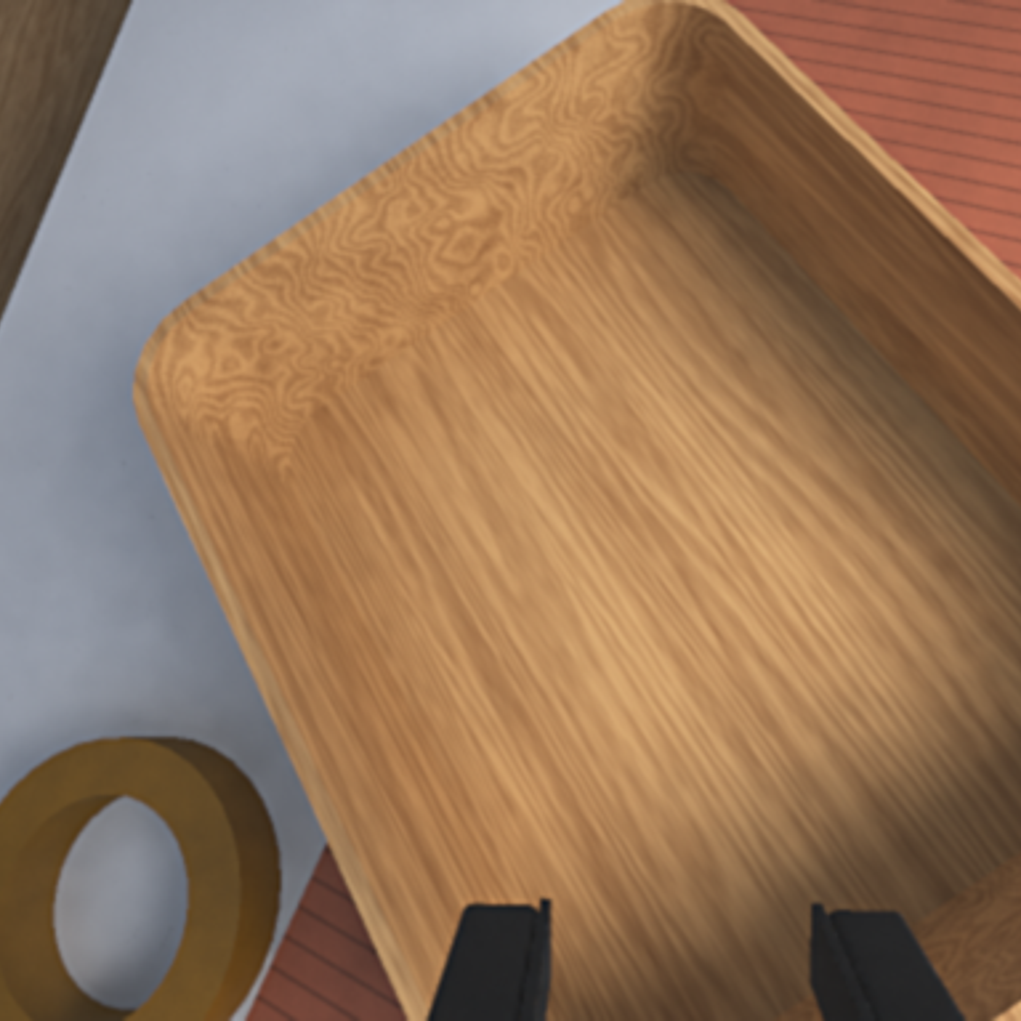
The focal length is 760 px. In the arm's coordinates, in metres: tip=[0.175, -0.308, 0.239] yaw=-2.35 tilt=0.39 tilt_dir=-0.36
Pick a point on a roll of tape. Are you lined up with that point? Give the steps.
Roll of tape: at (38, 846)
Spot straight below the gripper: (717, 820)
Offset right in the image ≈ -0.250 m
Offset up in the image ≈ -0.014 m
Image right, in the arm's axes = (cos(yaw), sin(yaw)) = (cos(-2.35), sin(-2.35)) = (-0.703, -0.711)
Image up, in the arm's axes = (-sin(yaw), cos(yaw)) = (0.711, -0.703)
Move = offset right × image right + offset up × image up = -0.250 × (-0.703, -0.711) + (-0.014) × (0.711, -0.703) = (0.166, 0.188) m
Target = tip + move = (0.175, -0.308) + (0.166, 0.188) = (0.341, -0.120) m
Distance to move = √(0.166² + 0.188²) = 0.251 m
Lined up (within 0.02 m)? 0.251 ≥ 0.02, so no
